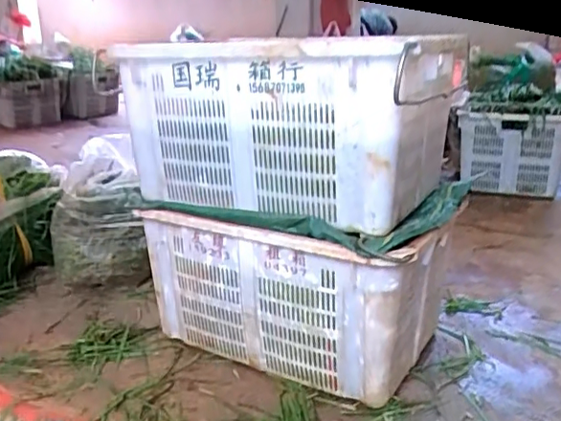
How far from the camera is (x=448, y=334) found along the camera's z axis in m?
1.448

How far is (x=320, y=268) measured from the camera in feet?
3.610

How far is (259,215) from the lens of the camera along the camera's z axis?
111.5cm

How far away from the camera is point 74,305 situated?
5.403ft

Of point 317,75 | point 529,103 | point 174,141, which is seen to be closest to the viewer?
point 317,75

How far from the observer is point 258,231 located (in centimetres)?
113.0

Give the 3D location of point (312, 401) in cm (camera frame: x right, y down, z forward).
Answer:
(6.8, 40.6, 121.1)

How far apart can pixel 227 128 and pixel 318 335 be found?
0.458 m

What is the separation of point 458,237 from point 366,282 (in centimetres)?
110.5

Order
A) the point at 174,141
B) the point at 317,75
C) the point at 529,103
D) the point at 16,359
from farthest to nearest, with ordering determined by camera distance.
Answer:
1. the point at 529,103
2. the point at 16,359
3. the point at 174,141
4. the point at 317,75

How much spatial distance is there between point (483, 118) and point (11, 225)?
6.402 feet

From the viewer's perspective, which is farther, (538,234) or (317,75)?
(538,234)

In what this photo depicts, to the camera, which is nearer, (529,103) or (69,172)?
(69,172)

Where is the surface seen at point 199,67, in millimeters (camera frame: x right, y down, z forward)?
(-154, -273, 1084)

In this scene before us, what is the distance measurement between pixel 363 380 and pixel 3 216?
4.074 feet

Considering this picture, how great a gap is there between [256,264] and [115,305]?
0.661 metres

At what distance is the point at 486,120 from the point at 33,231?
6.225 feet

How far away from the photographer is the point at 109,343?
1410mm

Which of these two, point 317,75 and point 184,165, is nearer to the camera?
point 317,75

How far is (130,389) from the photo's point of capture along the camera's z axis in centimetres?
125.0

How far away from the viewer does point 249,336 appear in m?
1.269

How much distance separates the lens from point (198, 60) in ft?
3.538

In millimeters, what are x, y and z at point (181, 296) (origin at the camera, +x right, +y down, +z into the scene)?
(-234, 203, 1346)
